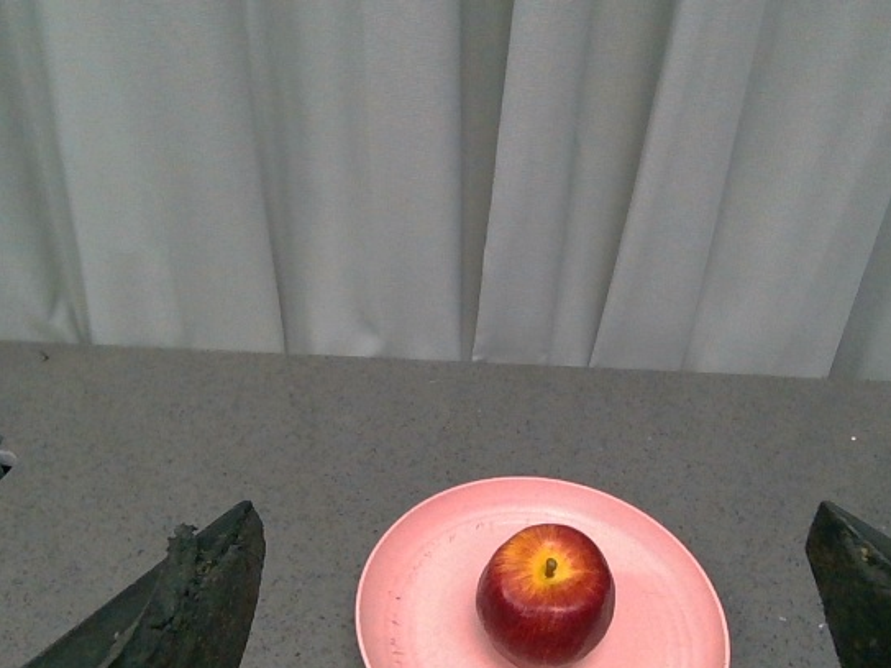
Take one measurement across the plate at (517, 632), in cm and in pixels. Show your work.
Real size ≈ 22.2 cm
Edges: (358, 632), (727, 632)
Size in pixels = 727 - 358 = 369 px
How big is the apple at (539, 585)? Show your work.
Real size ≈ 7.5 cm
Edges: (512, 537), (581, 658)
Size in pixels = √((581 - 512)² + (658 - 537)²) = 139 px
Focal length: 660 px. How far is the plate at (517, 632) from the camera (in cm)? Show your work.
Distance = focal length · real size / size in pixels = 660 · 22.2 / 369 = 39.7 cm
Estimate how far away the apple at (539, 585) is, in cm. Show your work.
Distance = focal length · real size / size in pixels = 660 · 7.5 / 139 = 35.6 cm
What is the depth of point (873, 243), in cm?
63.6
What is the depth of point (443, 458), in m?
0.56
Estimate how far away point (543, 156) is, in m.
0.57
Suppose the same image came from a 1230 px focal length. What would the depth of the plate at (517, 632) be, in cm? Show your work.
Distance = focal length · real size / size in pixels = 1230 · 22.2 / 369 = 74.0 cm
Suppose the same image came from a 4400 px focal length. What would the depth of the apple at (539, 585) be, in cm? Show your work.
Distance = focal length · real size / size in pixels = 4400 · 7.5 / 139 = 237.4 cm
